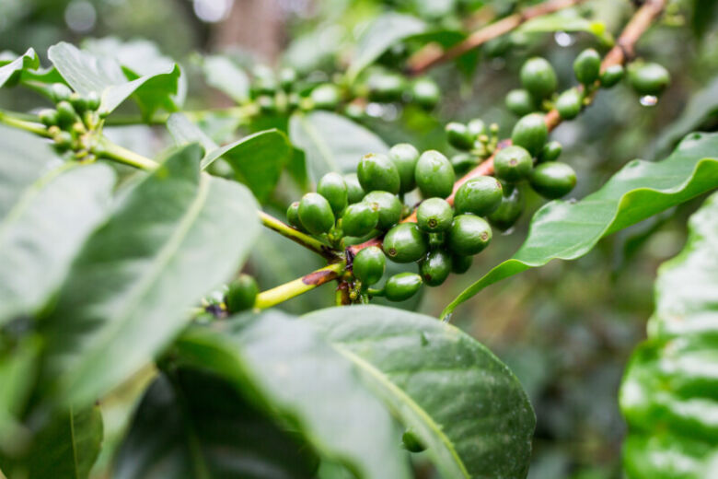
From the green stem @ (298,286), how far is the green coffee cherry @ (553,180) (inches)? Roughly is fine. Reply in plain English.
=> The green coffee cherry @ (553,180) lies at a distance from the green stem @ (298,286) of about 4 in.
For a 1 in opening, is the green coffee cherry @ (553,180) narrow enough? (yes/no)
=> Yes
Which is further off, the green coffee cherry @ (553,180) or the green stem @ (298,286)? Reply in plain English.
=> Of the green coffee cherry @ (553,180) and the green stem @ (298,286), the more distant from the viewpoint is the green coffee cherry.
